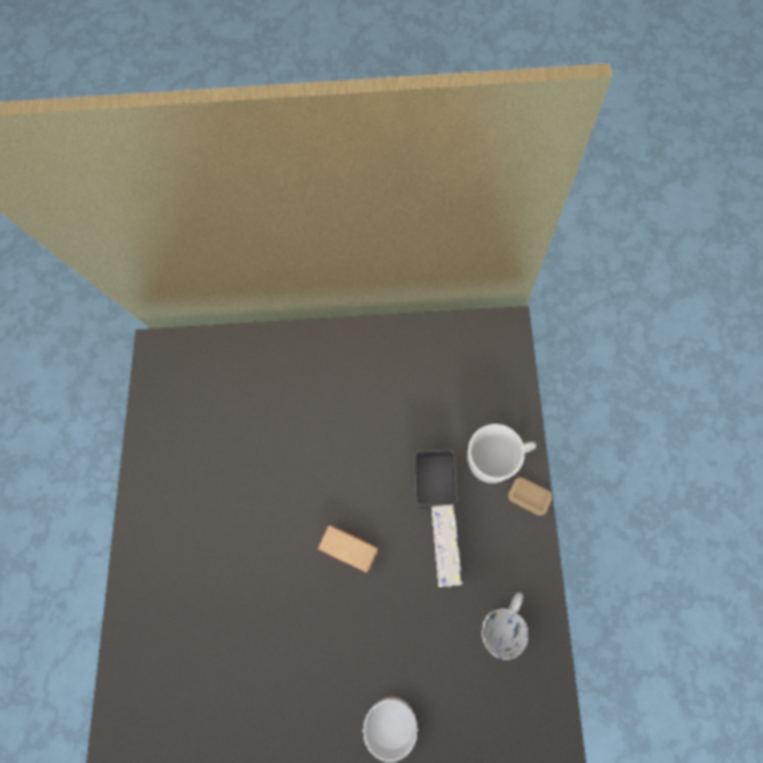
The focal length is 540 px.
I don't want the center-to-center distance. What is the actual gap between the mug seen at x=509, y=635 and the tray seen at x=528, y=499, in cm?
14 centimeters.

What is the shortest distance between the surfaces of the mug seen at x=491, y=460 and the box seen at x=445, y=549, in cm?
7 centimeters.

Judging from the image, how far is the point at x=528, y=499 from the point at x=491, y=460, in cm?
10 centimeters.

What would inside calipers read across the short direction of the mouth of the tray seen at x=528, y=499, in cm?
3 centimeters.

